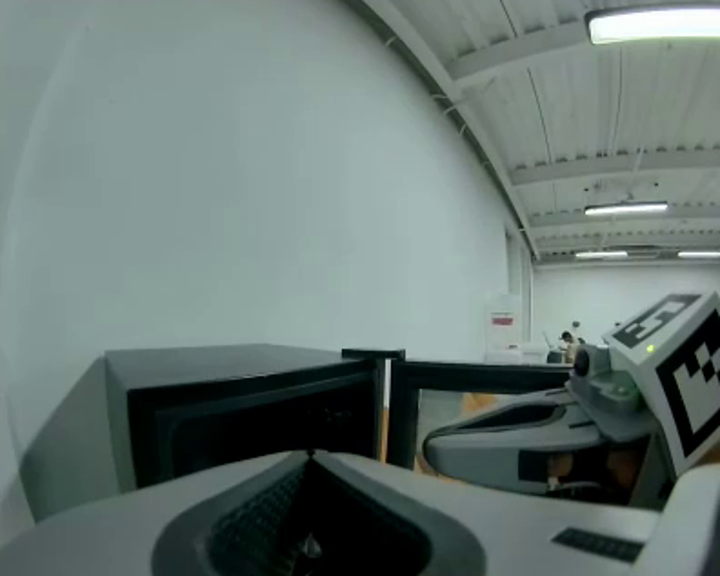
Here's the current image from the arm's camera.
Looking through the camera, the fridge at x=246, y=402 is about 0.24 metres away.
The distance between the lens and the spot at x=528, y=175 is 3.08 metres.
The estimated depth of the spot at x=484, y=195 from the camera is 2.65 metres.
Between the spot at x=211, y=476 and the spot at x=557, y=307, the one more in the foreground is the spot at x=211, y=476.
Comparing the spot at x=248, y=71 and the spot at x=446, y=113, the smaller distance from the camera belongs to the spot at x=248, y=71.
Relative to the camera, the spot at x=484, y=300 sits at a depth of 2.38 metres.
